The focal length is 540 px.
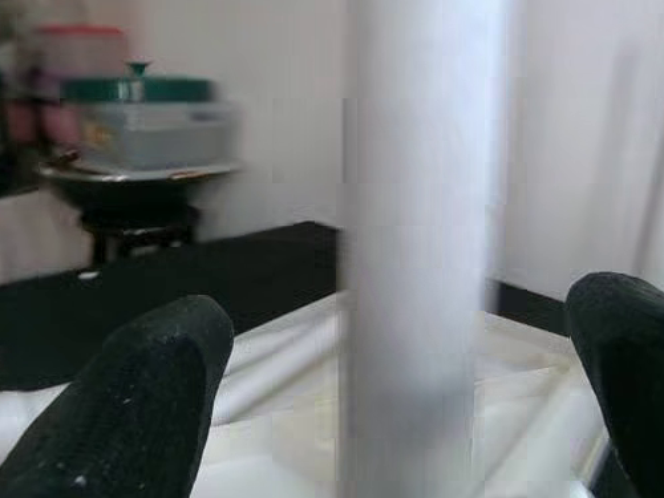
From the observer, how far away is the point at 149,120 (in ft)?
3.255

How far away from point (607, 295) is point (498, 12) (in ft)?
0.176

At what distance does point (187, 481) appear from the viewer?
8.0 centimetres

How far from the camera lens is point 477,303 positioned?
103 mm

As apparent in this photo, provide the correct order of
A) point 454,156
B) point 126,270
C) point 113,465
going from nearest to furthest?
point 113,465
point 454,156
point 126,270

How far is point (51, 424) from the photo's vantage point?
0.063m

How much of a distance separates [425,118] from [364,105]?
13mm

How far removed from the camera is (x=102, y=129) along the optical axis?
3.073 ft

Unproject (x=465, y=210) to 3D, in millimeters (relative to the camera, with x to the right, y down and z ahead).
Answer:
(25, -7, 99)

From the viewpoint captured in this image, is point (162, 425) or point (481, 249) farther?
point (481, 249)

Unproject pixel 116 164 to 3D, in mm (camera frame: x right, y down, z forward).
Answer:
(-377, -149, 967)

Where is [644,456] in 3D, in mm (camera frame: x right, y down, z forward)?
(45, 30, 74)

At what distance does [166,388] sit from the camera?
7.3 cm

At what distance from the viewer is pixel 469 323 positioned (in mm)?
102

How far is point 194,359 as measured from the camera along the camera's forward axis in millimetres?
81

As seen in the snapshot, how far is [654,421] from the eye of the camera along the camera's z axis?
71mm

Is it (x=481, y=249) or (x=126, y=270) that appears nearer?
(x=481, y=249)

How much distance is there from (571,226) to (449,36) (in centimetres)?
77.1

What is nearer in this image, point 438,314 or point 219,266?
point 438,314

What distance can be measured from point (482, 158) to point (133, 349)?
6.8cm

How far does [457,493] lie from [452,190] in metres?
0.062

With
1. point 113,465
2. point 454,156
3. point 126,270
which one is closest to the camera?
point 113,465
